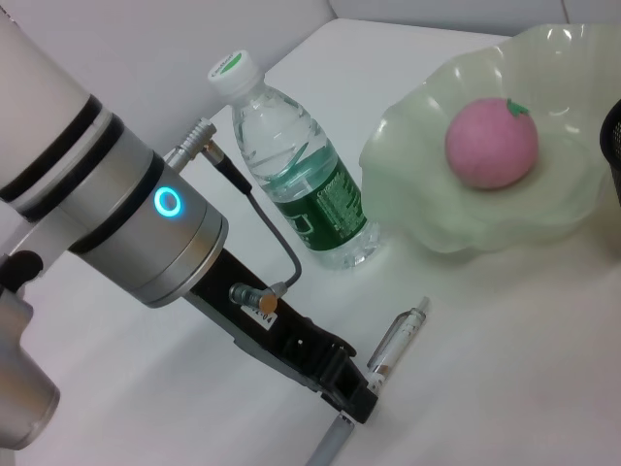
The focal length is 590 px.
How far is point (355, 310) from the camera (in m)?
0.426
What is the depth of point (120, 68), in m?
0.778
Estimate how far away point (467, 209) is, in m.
0.434
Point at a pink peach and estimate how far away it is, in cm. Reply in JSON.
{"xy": [492, 143], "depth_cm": 40.0}
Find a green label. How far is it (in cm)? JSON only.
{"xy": [326, 211], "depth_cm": 41.6}
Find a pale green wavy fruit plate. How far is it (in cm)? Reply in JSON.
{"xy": [427, 185], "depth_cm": 46.0}
